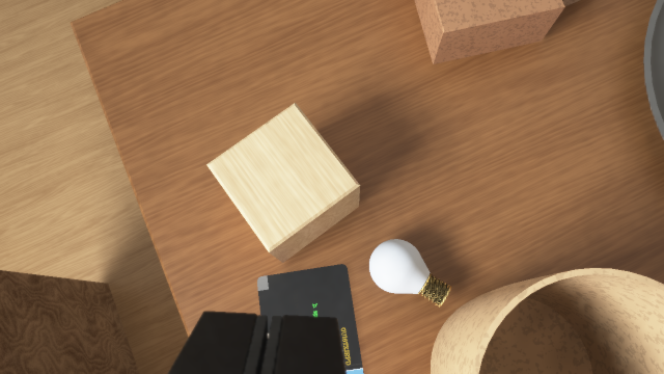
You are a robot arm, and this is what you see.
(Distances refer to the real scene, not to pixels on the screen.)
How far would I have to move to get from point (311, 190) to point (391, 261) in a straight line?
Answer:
5.9 cm
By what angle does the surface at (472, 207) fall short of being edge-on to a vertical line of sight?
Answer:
90 deg
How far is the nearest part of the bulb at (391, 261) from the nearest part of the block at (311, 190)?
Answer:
2.7 cm
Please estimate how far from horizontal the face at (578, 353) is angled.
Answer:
0 deg
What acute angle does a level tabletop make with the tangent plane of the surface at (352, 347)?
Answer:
0 deg
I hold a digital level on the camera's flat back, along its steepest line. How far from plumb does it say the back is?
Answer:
76 deg
